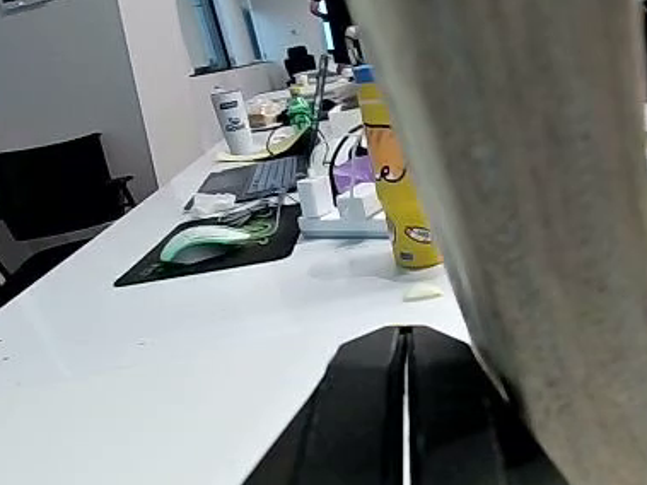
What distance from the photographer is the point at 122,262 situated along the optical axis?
81.5 centimetres

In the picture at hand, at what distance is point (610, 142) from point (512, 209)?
0.01m

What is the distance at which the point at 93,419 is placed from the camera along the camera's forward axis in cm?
42.5

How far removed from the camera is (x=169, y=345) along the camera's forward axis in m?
0.52

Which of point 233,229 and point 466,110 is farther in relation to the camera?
point 233,229

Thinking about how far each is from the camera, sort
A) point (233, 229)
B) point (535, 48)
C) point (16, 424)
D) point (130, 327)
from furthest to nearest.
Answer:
point (233, 229), point (130, 327), point (16, 424), point (535, 48)

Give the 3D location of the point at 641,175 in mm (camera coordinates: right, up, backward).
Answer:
(37, 8, -57)

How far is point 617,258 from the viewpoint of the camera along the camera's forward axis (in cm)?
6.0

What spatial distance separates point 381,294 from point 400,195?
0.11 meters

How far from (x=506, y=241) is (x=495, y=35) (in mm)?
23

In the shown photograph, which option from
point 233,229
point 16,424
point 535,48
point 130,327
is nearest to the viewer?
point 535,48

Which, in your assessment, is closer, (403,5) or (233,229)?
(403,5)

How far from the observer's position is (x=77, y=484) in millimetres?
352

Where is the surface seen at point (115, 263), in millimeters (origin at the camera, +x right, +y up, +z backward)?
(-300, -35, -812)

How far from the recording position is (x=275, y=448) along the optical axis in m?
0.07

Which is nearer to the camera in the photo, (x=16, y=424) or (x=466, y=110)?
(x=466, y=110)

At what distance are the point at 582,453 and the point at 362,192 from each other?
0.64 metres

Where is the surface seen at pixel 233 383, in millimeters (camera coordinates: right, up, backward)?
(-73, -115, -424)

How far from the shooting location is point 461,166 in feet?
0.20

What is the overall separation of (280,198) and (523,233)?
895mm

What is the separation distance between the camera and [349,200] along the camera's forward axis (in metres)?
0.68

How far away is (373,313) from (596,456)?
0.42 meters

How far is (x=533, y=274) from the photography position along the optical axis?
0.201 ft
